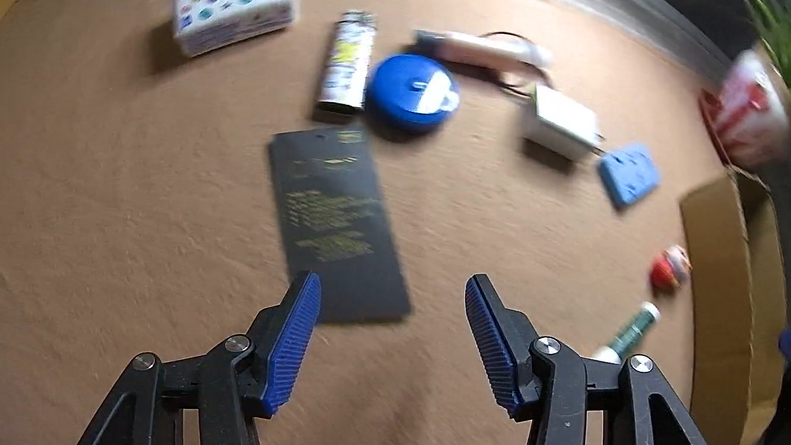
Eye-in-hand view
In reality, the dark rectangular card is 0.05 m wide.
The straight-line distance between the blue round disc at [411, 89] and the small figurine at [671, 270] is 0.22 m.
